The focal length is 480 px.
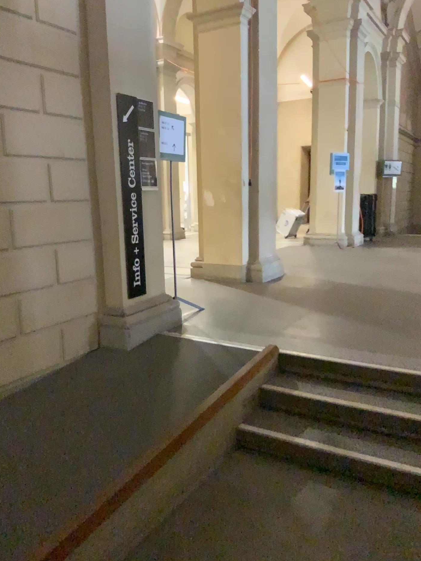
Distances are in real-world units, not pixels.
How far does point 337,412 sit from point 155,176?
2.24 m

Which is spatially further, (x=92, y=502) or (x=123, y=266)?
(x=123, y=266)

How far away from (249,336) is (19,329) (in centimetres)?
175

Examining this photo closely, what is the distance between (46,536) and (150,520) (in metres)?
0.52

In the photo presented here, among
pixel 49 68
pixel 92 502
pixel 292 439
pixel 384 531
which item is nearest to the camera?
pixel 92 502

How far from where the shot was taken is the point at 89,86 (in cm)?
335

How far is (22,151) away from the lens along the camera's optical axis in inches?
117

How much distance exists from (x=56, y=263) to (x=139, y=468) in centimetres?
165

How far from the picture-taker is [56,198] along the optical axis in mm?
3231

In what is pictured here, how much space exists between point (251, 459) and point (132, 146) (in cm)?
239

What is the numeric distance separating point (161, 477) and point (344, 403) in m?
1.21

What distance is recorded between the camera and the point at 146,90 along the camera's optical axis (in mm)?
3733

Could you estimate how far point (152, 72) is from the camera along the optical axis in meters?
3.74

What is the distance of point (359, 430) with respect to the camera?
2.83 metres

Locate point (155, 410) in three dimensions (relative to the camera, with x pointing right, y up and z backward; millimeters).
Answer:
(-311, -729, -2709)

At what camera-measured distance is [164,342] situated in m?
3.73

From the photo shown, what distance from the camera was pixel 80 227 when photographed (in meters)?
3.45

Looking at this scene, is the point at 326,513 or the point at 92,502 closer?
the point at 92,502

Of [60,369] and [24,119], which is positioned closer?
[24,119]

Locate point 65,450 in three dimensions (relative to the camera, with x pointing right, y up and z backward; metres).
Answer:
(-0.72, -0.85, -2.40)

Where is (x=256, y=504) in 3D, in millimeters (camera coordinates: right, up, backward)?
(226, -1106, -2378)

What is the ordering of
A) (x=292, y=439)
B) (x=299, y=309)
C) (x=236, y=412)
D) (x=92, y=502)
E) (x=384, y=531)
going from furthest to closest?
(x=299, y=309) > (x=236, y=412) > (x=292, y=439) > (x=384, y=531) > (x=92, y=502)

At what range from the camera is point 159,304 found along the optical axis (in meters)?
3.99
